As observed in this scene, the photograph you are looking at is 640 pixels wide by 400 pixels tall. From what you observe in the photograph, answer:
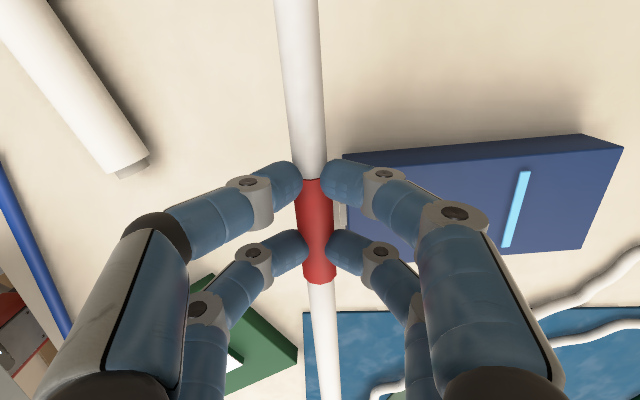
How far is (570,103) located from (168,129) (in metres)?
0.418

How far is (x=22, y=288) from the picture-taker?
396 millimetres

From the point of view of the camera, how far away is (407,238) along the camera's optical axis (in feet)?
0.292

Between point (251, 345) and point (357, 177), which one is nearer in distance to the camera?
point (357, 177)

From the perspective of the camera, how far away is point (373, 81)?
0.915ft

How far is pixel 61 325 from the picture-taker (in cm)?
41.1

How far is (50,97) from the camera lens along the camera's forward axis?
0.792ft

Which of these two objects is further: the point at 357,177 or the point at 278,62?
the point at 278,62

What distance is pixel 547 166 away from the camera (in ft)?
0.887

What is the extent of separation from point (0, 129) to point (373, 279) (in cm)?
40.9

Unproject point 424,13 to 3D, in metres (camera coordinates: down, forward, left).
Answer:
(-0.167, 0.253, -0.093)

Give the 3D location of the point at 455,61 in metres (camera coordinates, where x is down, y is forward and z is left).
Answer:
(-0.133, 0.272, -0.130)

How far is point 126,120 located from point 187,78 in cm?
7.3

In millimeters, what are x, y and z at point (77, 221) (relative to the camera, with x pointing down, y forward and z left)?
(26, 347, 297)

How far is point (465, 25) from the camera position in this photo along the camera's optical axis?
258mm

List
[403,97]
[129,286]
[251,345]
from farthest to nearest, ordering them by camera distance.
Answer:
[251,345] > [403,97] > [129,286]

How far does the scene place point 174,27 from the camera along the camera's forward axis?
25.5 centimetres

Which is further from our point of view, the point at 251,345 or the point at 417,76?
the point at 251,345

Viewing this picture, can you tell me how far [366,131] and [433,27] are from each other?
0.358 feet

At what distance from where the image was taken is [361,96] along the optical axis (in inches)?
11.23

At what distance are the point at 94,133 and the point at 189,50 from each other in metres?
0.114

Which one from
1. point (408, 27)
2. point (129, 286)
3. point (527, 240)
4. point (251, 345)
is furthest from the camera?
point (251, 345)

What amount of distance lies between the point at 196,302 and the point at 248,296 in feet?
0.065
